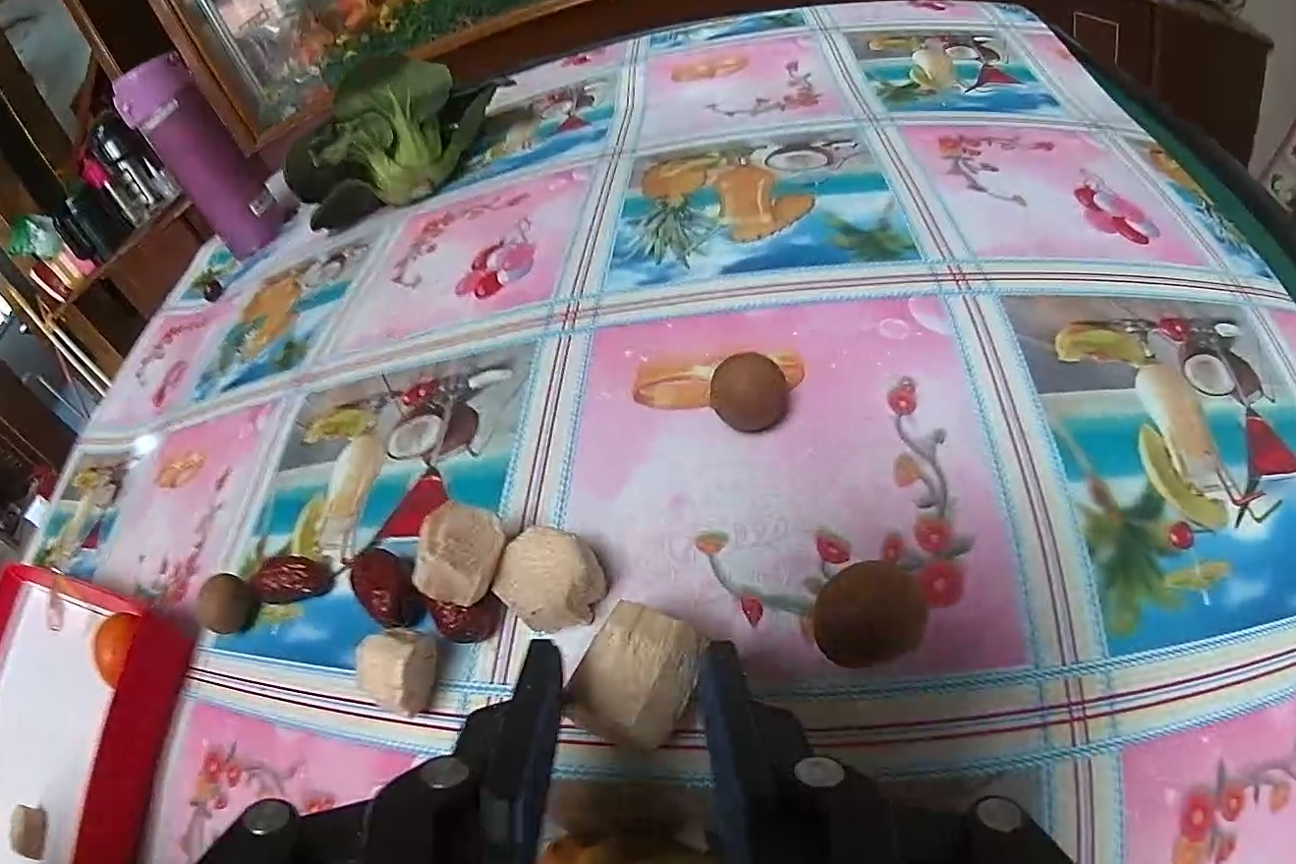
(1) Which way, rightward or leftward in the camera's view, must the purple thermos bottle at (231, 175) be slid to knock into the blocky beige fruit chunk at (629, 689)?
A: leftward
B: rightward
Solution: B: rightward
(2) From the camera, which is not to the left of the other, the blocky beige fruit chunk or the purple thermos bottle at (231, 175)?
A: the blocky beige fruit chunk
B: the purple thermos bottle
Solution: A: the blocky beige fruit chunk
(3) If the brown round fruit at (870, 614) were pushed sideways toward the image's nearest edge, would it go right or left?
A: left
B: right
Solution: B: right
(4) With y measured downward from the top of the image, whose center has the higher y number, the purple thermos bottle at (231, 175) or the blocky beige fruit chunk?
A: the blocky beige fruit chunk
B: the purple thermos bottle
Solution: A: the blocky beige fruit chunk
(5) If depth is the z coordinate along the optical axis, pointing away from the lens, is the depth of the blocky beige fruit chunk lower than that of the purple thermos bottle at (231, 175)?
A: yes
B: no
Solution: A: yes
(6) Using the usual image convention with the origin at the top-left corner, which has a smaller row index: the blocky beige fruit chunk or the purple thermos bottle at (231, 175)?
A: the purple thermos bottle
B: the blocky beige fruit chunk
Solution: A: the purple thermos bottle
